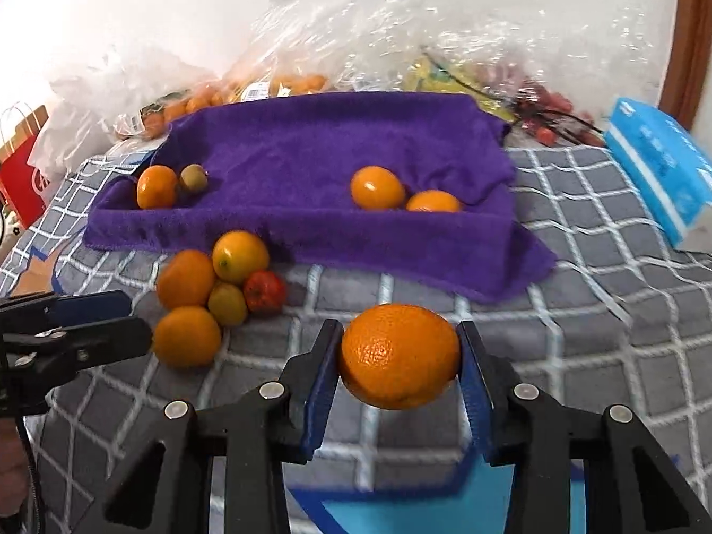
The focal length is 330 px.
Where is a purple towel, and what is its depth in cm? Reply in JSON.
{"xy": [279, 161], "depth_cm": 28.1}
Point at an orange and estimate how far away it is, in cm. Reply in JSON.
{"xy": [399, 353], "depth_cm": 9.4}
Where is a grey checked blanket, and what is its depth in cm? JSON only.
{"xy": [624, 305], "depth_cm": 14.6}
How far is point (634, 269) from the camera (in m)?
0.18
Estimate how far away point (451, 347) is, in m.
0.10
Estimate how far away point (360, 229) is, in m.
0.17
